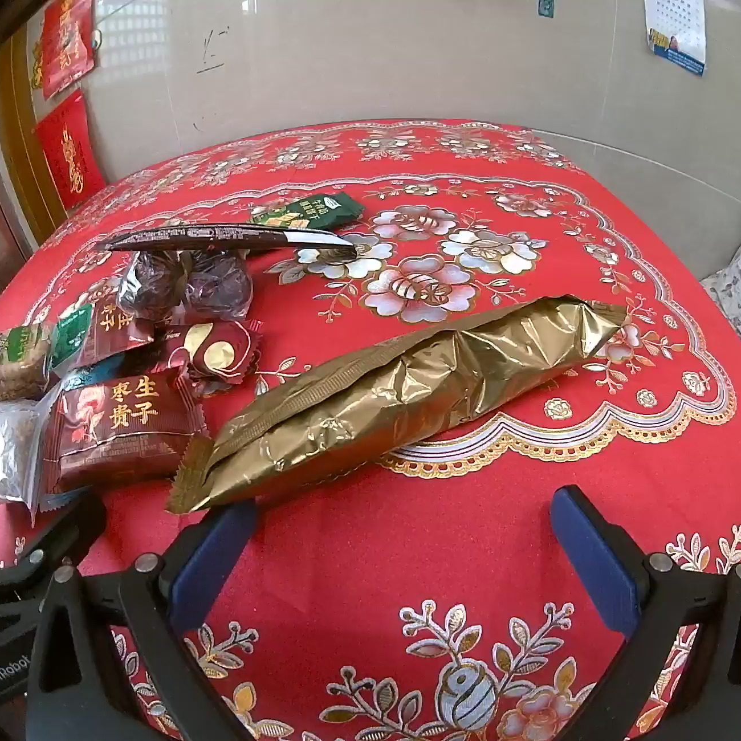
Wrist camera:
1. Looking at the picture, what's the actual width of the gold foil pack in inches?
The gold foil pack: about 1.4 inches.
2. Compare the depth of the small green packet located at (316,212) and the red floral cloth located at (414,600). Which is farther?
My answer is the small green packet.
3. What depth would a depth sensor at the camera report for the gold foil pack in inches?
Estimated at 4.2 inches.
